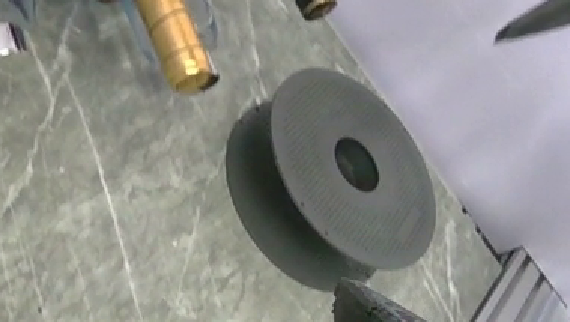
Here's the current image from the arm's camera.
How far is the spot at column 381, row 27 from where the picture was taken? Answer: 84.1 cm
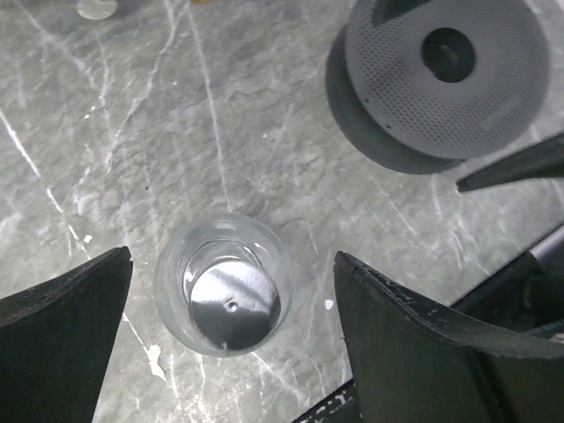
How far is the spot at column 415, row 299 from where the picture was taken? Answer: 9.9 cm
